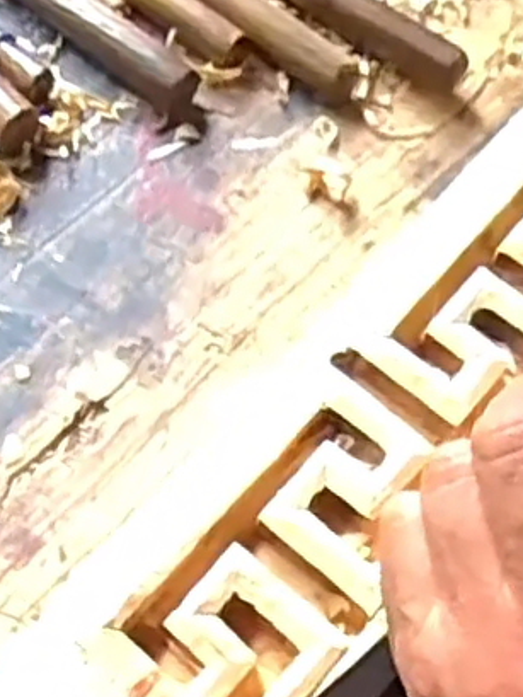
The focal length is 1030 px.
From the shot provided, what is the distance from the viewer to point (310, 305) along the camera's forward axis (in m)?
0.361

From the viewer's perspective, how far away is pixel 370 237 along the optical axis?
379 mm

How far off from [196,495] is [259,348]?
64mm

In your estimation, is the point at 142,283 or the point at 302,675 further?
the point at 142,283

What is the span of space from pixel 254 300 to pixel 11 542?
4.64 inches

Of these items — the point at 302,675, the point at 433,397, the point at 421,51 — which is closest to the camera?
the point at 302,675

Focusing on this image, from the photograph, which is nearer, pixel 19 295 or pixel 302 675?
pixel 302 675

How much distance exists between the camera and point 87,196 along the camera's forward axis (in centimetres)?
37.8

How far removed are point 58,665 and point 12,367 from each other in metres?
0.110

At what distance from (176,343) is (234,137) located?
0.089 m

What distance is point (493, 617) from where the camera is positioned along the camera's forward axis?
228 millimetres

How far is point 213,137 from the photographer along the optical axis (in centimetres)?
39.4

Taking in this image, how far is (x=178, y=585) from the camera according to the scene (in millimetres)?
299

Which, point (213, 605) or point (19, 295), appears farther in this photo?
point (19, 295)

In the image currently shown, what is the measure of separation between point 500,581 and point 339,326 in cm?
12.5

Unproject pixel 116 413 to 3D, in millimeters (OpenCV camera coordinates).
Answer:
(-48, 22, 341)

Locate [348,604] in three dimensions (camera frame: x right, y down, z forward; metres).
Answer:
(0.025, 0.074, 0.295)

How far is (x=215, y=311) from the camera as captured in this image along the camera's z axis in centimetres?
36.1

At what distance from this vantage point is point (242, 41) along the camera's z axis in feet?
1.307

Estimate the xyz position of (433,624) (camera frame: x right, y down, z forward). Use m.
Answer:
(0.040, 0.065, 0.241)

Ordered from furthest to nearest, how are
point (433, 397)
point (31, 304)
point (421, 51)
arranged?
point (421, 51) > point (31, 304) > point (433, 397)

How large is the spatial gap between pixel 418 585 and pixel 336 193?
0.571ft

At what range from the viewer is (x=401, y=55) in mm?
399
